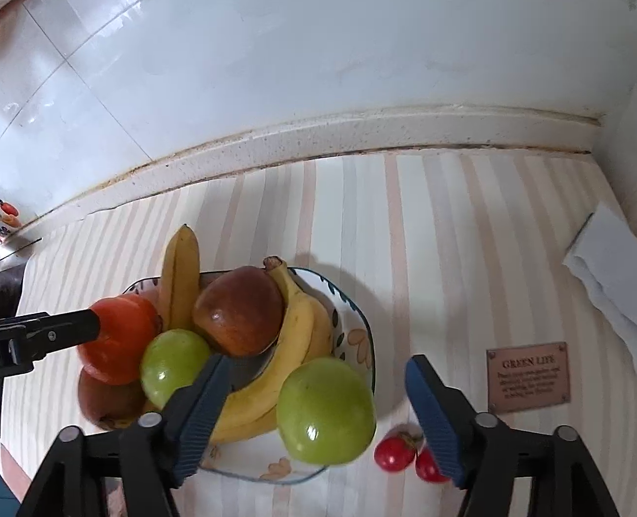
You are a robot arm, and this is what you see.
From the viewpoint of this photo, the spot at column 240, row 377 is 8.0 inches away.
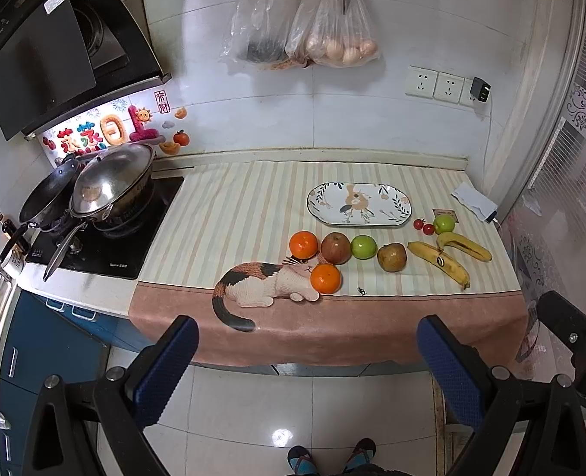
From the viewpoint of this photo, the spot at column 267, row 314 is 20.6 inches away.
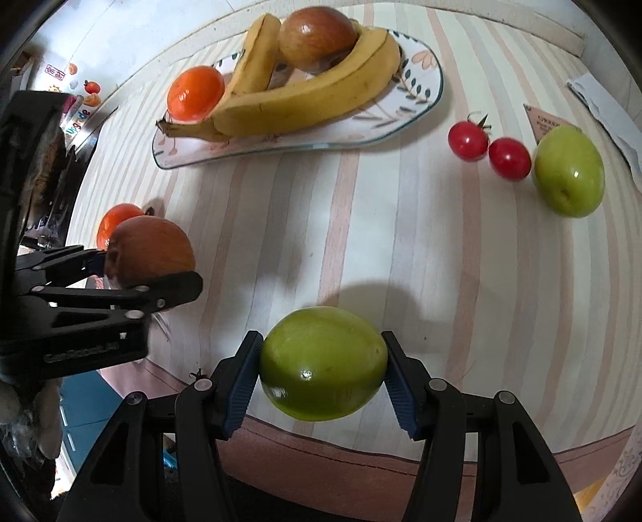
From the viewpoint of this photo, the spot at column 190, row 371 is 6.7 inches away.
